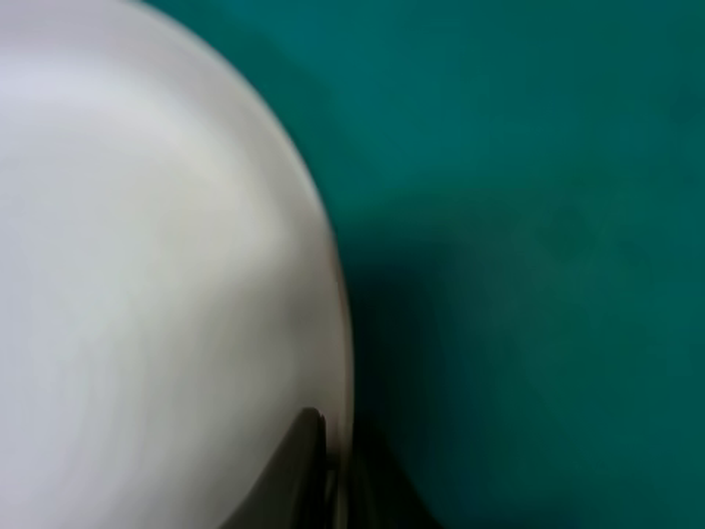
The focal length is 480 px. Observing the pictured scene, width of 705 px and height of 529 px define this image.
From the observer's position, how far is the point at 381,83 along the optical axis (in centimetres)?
11.4

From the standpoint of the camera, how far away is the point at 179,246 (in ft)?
0.37

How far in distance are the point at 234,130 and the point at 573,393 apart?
0.10 m

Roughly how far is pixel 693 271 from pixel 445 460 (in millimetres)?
67

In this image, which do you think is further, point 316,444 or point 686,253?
point 686,253

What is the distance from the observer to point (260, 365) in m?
0.11

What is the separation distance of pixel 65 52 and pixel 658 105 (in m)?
0.14

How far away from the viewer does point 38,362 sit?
0.11 m

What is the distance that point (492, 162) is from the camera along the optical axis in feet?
0.36

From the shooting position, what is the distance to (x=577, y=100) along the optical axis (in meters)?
0.11

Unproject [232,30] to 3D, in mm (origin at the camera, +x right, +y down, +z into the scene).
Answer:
(-30, -59, 119)

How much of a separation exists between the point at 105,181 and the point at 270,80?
0.05 metres

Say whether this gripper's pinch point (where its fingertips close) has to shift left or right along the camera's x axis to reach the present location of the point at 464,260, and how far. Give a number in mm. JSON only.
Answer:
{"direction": "right", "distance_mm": 29}

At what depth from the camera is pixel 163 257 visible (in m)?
0.11

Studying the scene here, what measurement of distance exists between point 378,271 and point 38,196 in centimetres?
8.7

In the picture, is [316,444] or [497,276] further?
[497,276]

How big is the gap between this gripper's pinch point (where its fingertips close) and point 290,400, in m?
0.02

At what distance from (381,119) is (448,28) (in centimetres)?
2.8

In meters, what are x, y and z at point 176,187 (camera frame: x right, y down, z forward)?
(-0.043, -0.019, 0.114)

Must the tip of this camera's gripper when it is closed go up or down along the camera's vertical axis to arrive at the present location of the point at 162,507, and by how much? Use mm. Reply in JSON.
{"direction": "down", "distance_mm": 20}

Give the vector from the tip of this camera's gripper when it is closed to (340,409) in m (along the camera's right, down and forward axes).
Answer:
(0.001, -0.003, 0.010)

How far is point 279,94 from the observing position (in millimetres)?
116

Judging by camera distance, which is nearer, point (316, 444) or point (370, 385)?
point (316, 444)

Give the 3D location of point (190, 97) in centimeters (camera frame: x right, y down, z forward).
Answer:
(-4.0, -4.1, 11.6)

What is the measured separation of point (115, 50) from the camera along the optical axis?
4.61 inches
